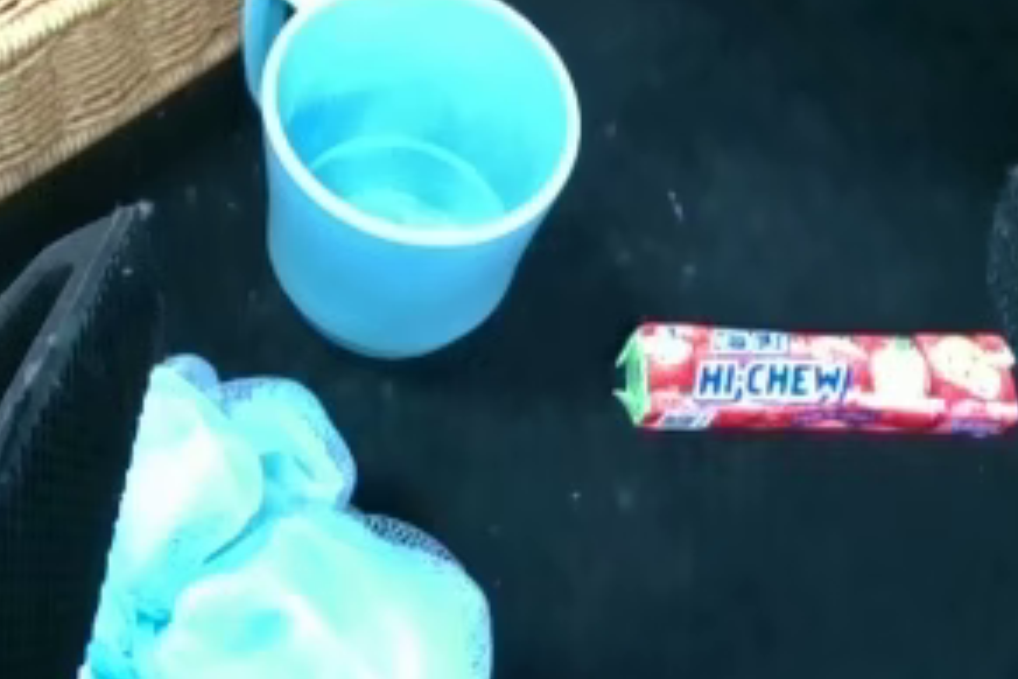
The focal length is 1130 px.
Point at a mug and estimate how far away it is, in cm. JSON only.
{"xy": [407, 75], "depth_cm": 31.9}
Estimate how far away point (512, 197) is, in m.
0.330
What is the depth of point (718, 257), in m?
0.384
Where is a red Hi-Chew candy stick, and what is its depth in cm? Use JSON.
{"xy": [732, 379], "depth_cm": 34.3}
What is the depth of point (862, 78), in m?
0.432
